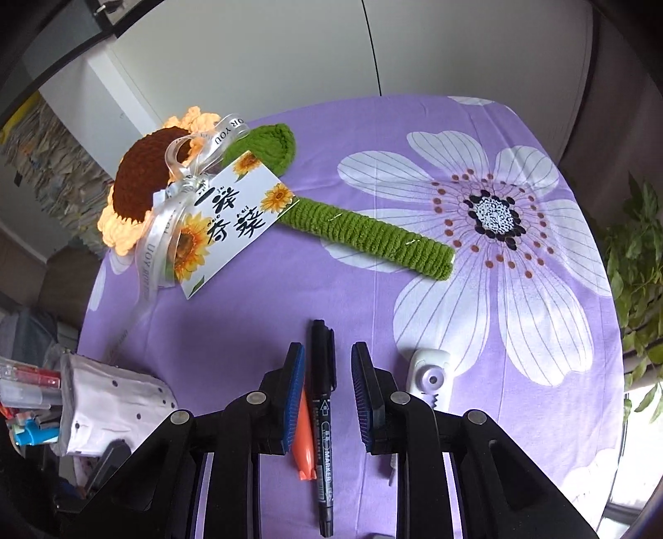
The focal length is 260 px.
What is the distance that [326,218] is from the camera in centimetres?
16.2

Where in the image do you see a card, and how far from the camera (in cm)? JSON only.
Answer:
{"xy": [232, 223], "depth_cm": 17.6}

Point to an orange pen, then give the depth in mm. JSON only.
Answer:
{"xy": [303, 443], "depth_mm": 120}

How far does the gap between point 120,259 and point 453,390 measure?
1.249 feet

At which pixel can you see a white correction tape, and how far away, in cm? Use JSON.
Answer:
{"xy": [428, 373], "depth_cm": 11.5}

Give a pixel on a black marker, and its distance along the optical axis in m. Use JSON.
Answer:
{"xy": [323, 406], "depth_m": 0.129}

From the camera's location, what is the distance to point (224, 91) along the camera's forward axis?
0.404 metres

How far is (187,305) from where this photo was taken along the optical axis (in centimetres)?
18.9

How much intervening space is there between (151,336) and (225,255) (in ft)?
0.369

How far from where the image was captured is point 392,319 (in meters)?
0.150

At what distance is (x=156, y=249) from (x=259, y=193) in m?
0.092

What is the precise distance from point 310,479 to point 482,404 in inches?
4.17

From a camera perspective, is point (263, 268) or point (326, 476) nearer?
point (326, 476)

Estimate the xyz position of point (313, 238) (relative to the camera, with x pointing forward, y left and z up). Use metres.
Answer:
(0.188, 0.012, 0.034)

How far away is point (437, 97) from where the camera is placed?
0.792 ft

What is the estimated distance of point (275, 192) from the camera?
0.570 feet

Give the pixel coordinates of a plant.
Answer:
(637, 265)

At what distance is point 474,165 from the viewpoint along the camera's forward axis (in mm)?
183

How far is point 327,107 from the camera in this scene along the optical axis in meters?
0.268

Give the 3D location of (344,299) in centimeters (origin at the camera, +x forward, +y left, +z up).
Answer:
(16.2, -1.0, -1.0)

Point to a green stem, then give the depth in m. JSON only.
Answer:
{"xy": [373, 236], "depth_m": 0.152}

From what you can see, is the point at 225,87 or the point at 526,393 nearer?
the point at 526,393

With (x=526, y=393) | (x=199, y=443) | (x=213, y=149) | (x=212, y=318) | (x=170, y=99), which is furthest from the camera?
(x=170, y=99)
